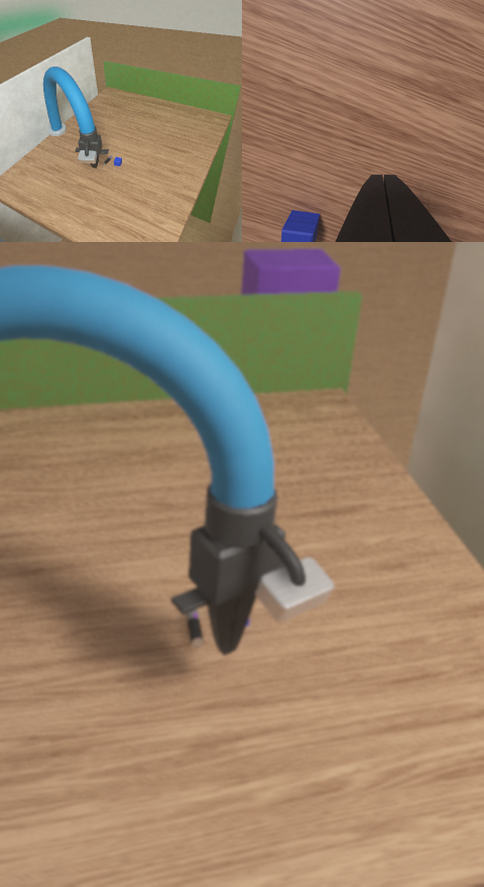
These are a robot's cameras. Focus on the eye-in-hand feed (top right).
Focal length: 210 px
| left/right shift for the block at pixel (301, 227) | Left by 0.069 m |
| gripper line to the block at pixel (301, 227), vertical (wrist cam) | Down by 0.069 m |
